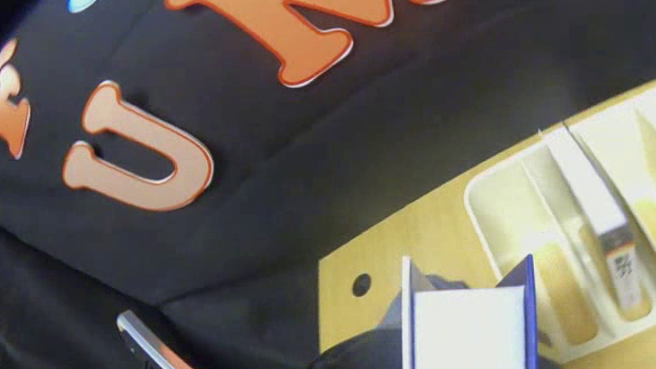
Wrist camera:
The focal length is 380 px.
camera range to the surface at (269, 358)	44.4 inches.
camera range to the surface at (601, 360)	12.0 inches.
camera range to the surface at (215, 217)	30.6 inches.
camera range to the surface at (566, 9)	16.0 inches.
camera range to the surface at (628, 45)	17.2 inches.
camera range to the surface at (472, 233)	24.0 inches.
the surface at (445, 109) camera distance	22.8 inches.
